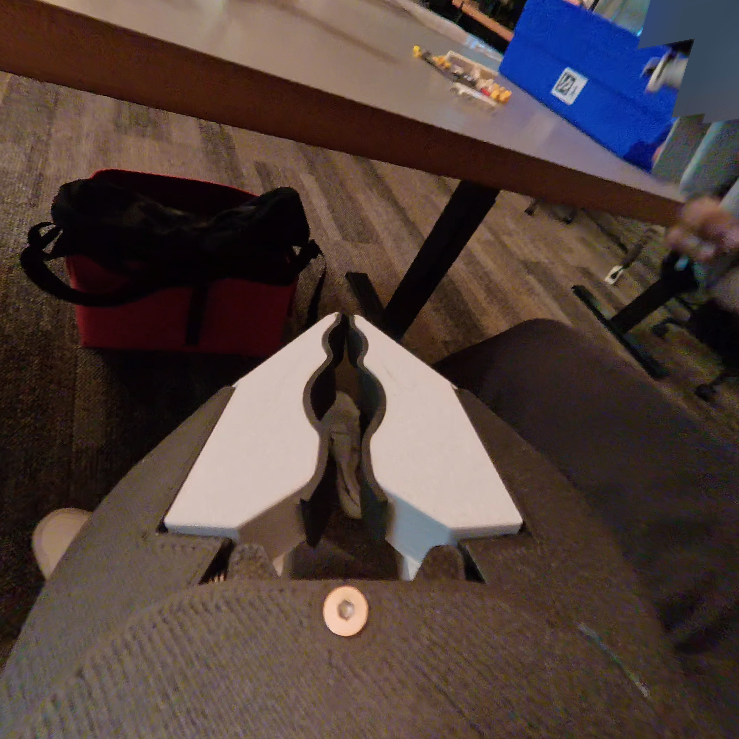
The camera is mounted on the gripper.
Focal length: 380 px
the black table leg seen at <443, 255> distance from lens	94.1 cm
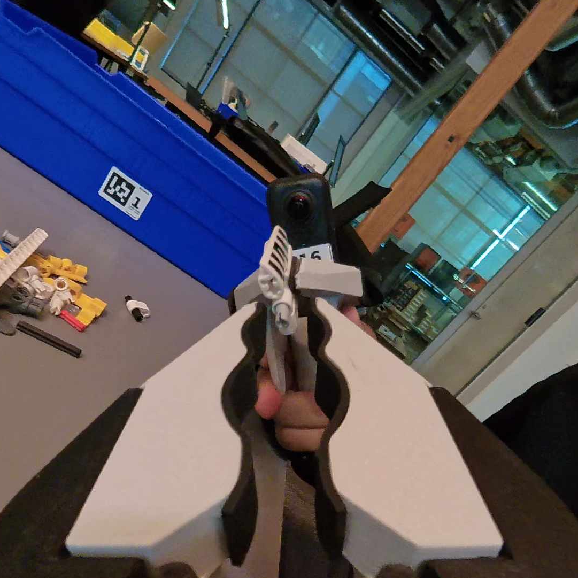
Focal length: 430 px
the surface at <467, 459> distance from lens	7.4 cm
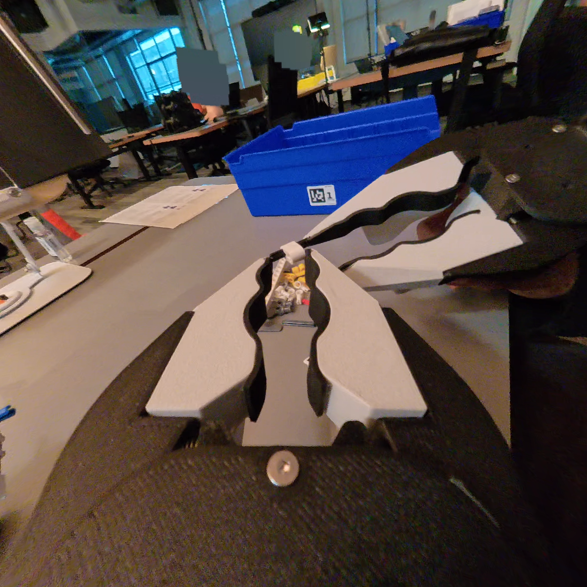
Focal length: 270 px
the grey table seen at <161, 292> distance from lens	33.8 cm
